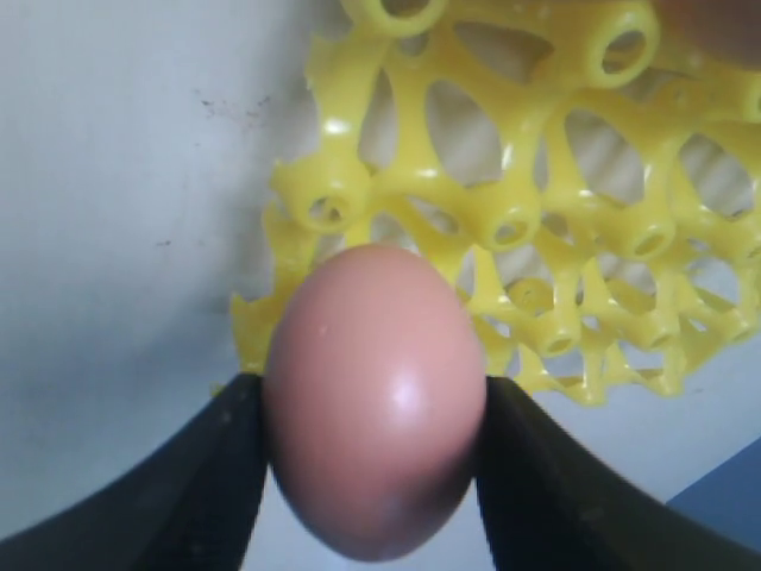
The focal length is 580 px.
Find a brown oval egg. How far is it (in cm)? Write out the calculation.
Position in the image: (376, 383)
Endpoints: (264, 382), (479, 423)
Span in pixels = sqrt((479 - 264)**2 + (423 - 382)**2) = 219 px
Physical span ~ 4.0 cm
Depth = focal length * physical span / span in pixels = 580 * 4.0 / 219 = 10.6 cm
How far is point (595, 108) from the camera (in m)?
0.17
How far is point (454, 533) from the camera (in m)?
0.49
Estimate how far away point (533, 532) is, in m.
0.09
